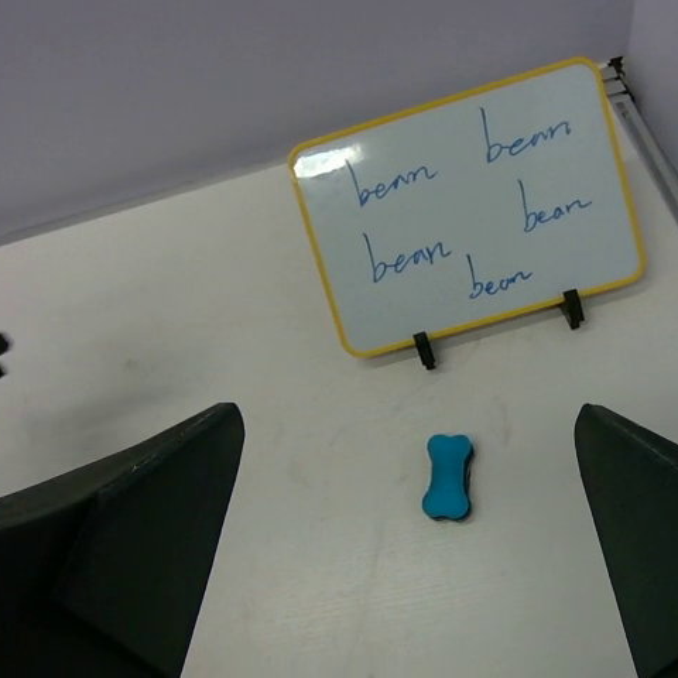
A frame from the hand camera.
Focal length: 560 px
Q: Estimate the distance between the camera and the small blue foam eraser.
A) 74.4 centimetres B) 28.7 centimetres C) 119.7 centimetres D) 46.2 centimetres
A: D
Q: Estimate the distance between the camera and the whiteboard.
A) 108.5 centimetres B) 51.4 centimetres
A: B
Q: Hey, how wide's the whiteboard?
A) 111.4 centimetres B) 20.7 centimetres C) 63.5 centimetres D) 36.2 centimetres
A: B
Q: Guess the length of the whiteboard.
A) 52.4 centimetres B) 168.2 centimetres C) 29.2 centimetres D) 93.9 centimetres
A: C
